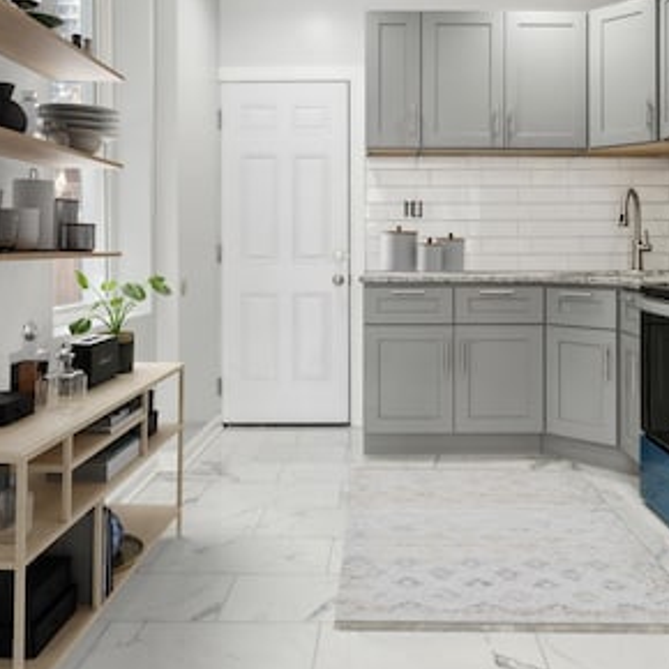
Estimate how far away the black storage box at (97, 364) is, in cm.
238.5
